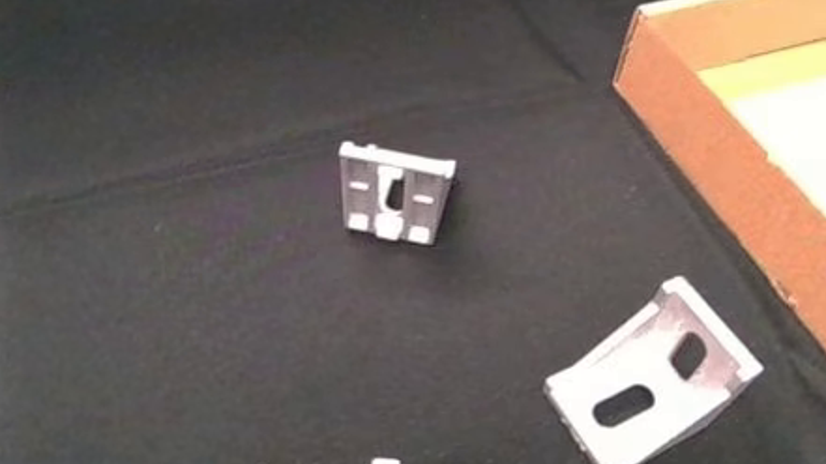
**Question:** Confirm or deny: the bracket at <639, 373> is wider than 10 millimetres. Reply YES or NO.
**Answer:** YES

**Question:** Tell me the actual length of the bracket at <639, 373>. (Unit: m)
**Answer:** I'd guess 0.055 metres.

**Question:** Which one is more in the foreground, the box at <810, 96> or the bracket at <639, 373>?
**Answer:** The bracket is closer.

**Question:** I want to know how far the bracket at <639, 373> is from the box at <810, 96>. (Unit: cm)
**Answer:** Roughly 17.9 centimetres in a straight line.

